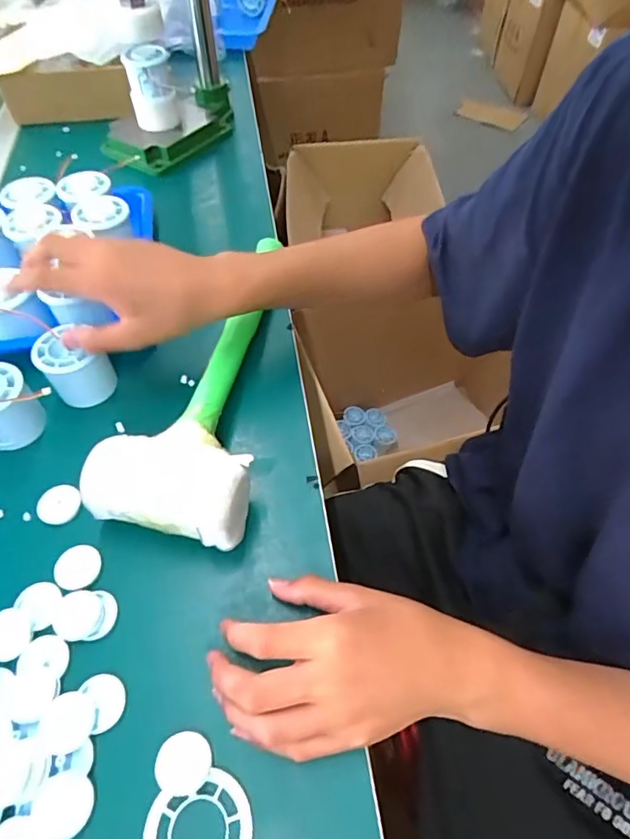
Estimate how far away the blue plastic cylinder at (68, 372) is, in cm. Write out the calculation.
Edges: (46, 332), (103, 402)
True size ≈ 7.9 cm
Size in the image = sqrt((103 - 46)^2 + (402 - 332)^2) = 90 px
Focal length ≈ 500 px
Distance from the camera = focal length * true size / size in the image = 500 * 7.9 / 90 = 43.9 cm
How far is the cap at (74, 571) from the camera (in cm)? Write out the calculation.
Edges: (53, 568), (101, 568)
True size ≈ 3.4 cm
Size in the image = 101 - 53 = 48 px
Distance from the camera = focal length * true size / size in the image = 500 * 3.4 / 48 = 35.4 cm
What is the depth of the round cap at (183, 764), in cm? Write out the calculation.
Edges: (183, 731), (183, 796)
True size ≈ 3.8 cm
Size in the image = 796 - 731 = 65 px
Distance from the camera = focal length * true size / size in the image = 500 * 3.8 / 65 = 29.2 cm
